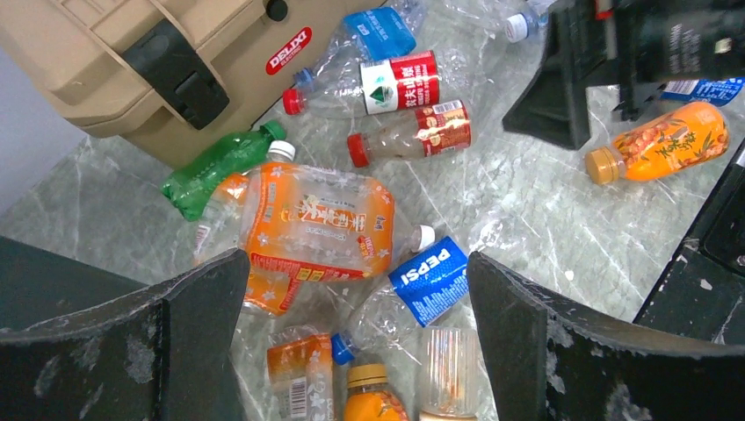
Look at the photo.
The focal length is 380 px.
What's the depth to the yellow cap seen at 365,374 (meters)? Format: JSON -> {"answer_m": 0.358}
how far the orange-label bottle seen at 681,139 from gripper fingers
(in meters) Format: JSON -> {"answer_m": 0.394}
